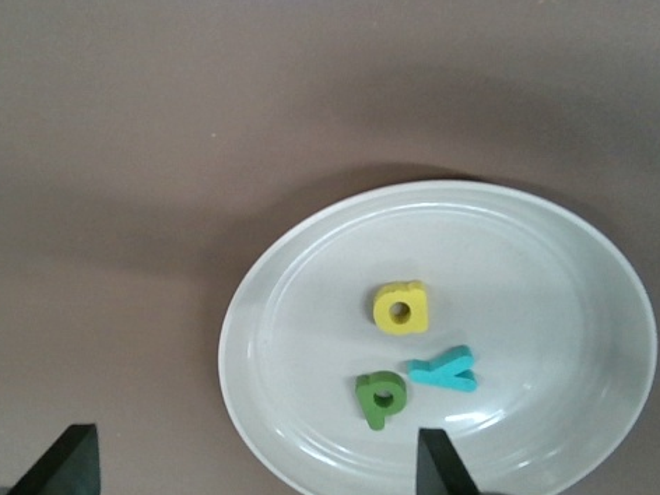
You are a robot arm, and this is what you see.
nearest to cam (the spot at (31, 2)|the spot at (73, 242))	The spot at (31, 2).
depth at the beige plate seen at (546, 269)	0.25 m.
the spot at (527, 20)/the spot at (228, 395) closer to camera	The spot at (527, 20).
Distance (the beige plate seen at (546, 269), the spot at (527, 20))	0.11 m.
